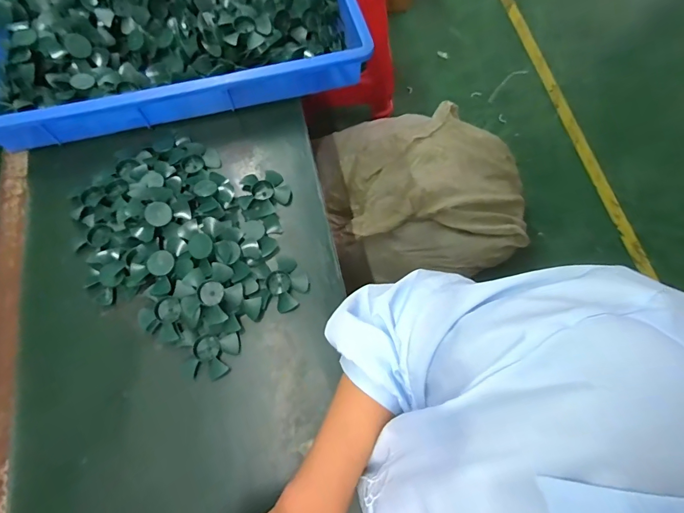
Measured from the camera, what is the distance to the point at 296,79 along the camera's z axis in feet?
1.84

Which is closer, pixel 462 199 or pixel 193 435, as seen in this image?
pixel 193 435

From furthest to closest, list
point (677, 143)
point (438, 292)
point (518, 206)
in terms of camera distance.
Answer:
point (677, 143), point (518, 206), point (438, 292)

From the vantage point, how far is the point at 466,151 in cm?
107.5

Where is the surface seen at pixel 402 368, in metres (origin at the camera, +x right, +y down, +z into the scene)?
(0.054, 0.100, 0.345)

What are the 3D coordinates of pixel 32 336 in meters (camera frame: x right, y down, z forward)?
(-0.367, 0.096, 0.458)

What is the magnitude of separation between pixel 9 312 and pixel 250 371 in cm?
31.3

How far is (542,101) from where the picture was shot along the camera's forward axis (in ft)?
4.66

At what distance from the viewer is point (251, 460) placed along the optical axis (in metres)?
0.44

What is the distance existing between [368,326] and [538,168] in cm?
121.9

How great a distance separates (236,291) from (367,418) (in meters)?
0.21

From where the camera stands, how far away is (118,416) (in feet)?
1.48

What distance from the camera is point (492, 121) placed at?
1414 mm

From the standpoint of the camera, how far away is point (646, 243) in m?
1.26

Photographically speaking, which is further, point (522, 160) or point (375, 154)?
point (522, 160)

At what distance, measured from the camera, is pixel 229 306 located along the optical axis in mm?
467

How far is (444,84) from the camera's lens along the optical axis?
154.0cm

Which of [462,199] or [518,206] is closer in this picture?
[462,199]

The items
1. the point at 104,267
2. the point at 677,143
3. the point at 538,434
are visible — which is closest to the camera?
the point at 538,434

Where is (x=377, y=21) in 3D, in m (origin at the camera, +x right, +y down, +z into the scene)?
(0.110, -0.726, 1.196)

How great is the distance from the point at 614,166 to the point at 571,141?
23.3 cm

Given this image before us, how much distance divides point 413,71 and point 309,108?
517 millimetres

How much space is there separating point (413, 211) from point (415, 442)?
0.62 meters
